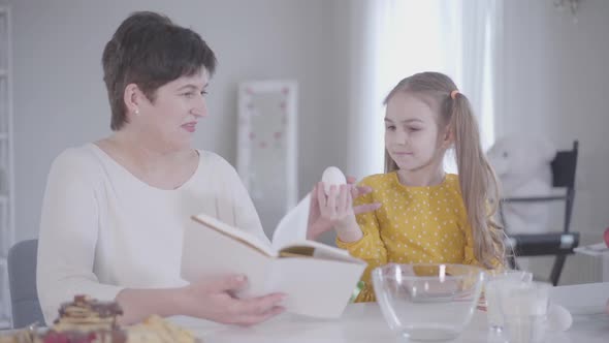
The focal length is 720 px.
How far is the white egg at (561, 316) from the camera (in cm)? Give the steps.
Opposite edges: (560, 305), (560, 331)
Actual span ≈ 4.1 cm
Apparent span = 331 − 305 = 26 px
Distance from the camera = focal length × actual span / apparent span = 720 × 4.1 / 26 = 113.5 cm
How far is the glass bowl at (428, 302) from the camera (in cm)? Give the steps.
Opposite edges: (372, 285), (483, 285)
Actual span ≈ 16.3 cm
Apparent span = 483 − 372 = 111 px
Distance from the camera = focal length × actual span / apparent span = 720 × 16.3 / 111 = 105.7 cm
